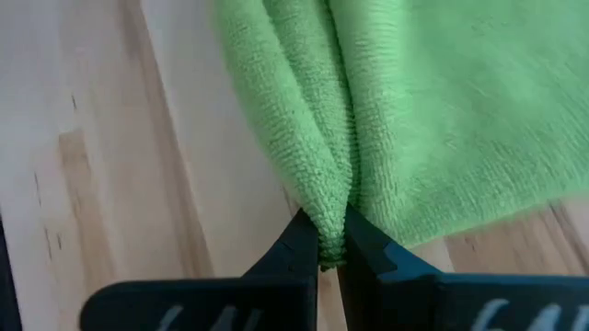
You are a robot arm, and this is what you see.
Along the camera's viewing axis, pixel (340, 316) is 11.5 cm out.
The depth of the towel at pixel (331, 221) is 8.9 cm.
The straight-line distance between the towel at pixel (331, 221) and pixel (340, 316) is 5.0 cm.
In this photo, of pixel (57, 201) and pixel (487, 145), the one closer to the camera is pixel (487, 145).
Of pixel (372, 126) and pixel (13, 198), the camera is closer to pixel (372, 126).
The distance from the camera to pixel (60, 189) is 13.7 cm.
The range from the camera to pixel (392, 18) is 11.6 cm.
